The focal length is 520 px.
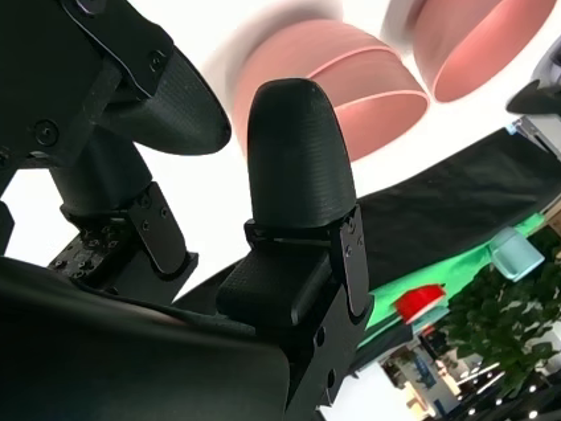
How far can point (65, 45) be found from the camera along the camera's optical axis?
0.255 feet

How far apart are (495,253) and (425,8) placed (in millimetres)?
747

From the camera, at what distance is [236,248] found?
58.4cm

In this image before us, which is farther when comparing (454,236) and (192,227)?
(454,236)

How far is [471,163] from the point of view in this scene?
1.011m

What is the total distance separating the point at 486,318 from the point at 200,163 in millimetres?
3927

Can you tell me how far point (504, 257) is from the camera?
100.3cm

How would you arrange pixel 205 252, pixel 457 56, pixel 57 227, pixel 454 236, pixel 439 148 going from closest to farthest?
pixel 57 227, pixel 457 56, pixel 205 252, pixel 439 148, pixel 454 236

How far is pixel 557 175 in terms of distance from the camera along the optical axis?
102.4cm

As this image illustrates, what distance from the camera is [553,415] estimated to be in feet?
14.869

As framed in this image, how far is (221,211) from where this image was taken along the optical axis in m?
0.489

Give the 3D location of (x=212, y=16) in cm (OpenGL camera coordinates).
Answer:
(-3.7, 10.7, -29.3)

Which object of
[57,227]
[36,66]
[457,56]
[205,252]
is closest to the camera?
[36,66]

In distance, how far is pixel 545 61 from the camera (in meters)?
0.672

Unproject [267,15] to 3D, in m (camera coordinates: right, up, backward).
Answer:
(-0.007, 0.117, -0.317)

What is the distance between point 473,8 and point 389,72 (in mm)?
89

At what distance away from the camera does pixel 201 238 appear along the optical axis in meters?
0.511

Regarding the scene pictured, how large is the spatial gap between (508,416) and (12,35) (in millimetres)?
5524

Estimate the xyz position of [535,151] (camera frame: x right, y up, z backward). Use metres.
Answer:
(0.517, 0.119, -1.036)

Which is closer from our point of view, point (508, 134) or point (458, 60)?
point (458, 60)

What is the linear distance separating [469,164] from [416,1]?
2.207 ft

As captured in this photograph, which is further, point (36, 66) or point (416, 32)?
point (416, 32)

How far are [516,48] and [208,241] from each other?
330mm
